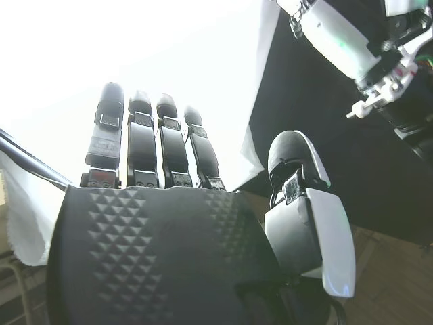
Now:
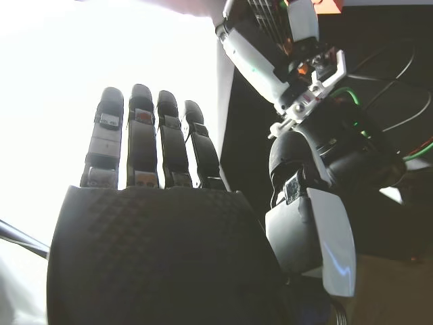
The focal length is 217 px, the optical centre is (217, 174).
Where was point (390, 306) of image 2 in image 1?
[393, 285]
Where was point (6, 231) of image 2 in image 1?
[35, 167]
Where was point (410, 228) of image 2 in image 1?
out of view
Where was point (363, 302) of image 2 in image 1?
[367, 277]
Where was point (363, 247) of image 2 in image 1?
[383, 226]
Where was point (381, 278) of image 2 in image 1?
[389, 258]
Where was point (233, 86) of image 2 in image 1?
[274, 35]
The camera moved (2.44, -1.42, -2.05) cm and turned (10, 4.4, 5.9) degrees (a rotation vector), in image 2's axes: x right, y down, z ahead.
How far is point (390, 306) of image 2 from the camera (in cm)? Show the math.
Same point in image 1: (393, 285)
Lens distortion: too large to triangulate
Estimated depth ≈ 157.5 cm
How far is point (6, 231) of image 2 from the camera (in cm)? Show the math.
Same point in image 1: (35, 167)
Lens distortion: too large to triangulate
Estimated depth ≈ 30.2 cm
